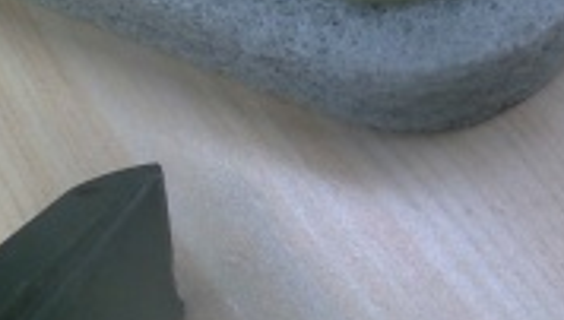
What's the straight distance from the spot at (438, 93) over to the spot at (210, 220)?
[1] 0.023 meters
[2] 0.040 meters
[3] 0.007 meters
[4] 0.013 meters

[2] 0.040 meters

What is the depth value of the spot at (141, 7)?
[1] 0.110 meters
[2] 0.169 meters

[1] 0.110 meters

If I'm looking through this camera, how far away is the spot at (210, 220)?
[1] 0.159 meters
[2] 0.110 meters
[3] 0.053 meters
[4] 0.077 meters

[2] 0.110 meters

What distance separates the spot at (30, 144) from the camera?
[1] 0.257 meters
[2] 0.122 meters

[2] 0.122 meters

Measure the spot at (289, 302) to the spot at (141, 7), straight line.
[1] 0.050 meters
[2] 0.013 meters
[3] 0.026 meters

[1] 0.050 meters

